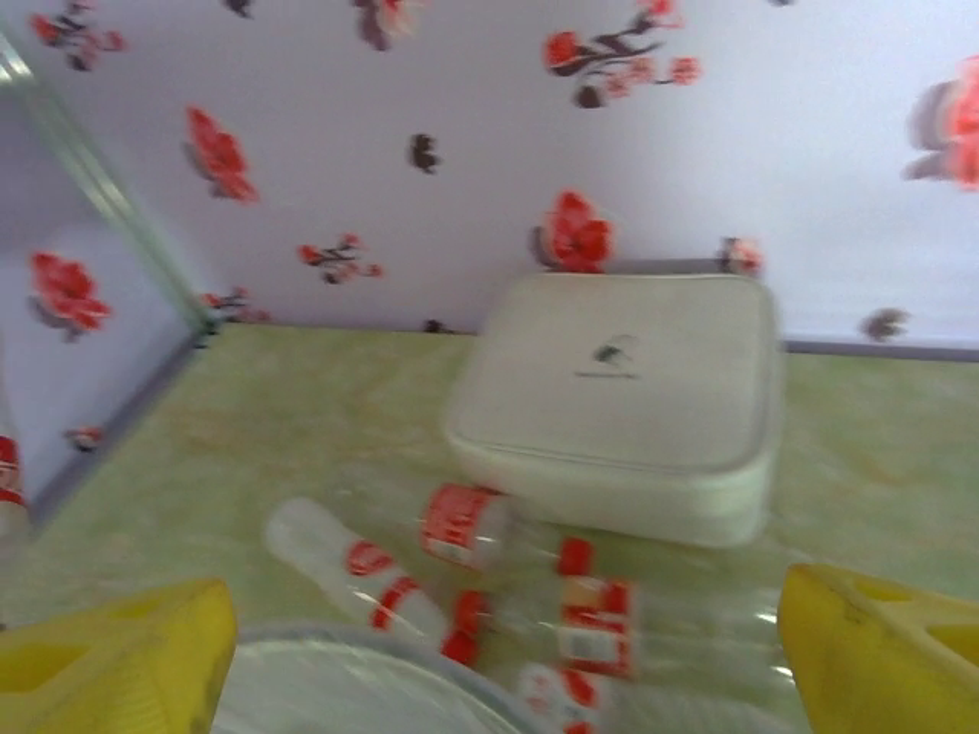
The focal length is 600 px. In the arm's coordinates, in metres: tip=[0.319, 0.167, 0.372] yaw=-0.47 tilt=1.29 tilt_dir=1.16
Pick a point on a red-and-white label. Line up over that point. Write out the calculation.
Red-and-white label: at (456, 505)
Where the gripper would land: below the picture
Offset right in the picture: about -0.103 m
Offset up in the picture: about 0.239 m
Picture right, in the arm's axes = (cos(yaw), sin(yaw)) = (cos(-0.47), sin(-0.47)) = (0.892, -0.453)
Picture up, in the arm's axes = (-sin(yaw), cos(yaw)) = (0.453, 0.892)
Move = offset right * picture right + offset up * picture up = -0.103 * (0.892, -0.453) + 0.239 * (0.453, 0.892) = (0.016, 0.260) m
Goal = tip + move = (0.319, 0.167) + (0.016, 0.260) = (0.335, 0.427) m
Length of the move = sqrt(0.016^2 + 0.260^2) = 0.260 m
Lined up to begin with (within 0.02 m)? 0.260 >= 0.02, so no
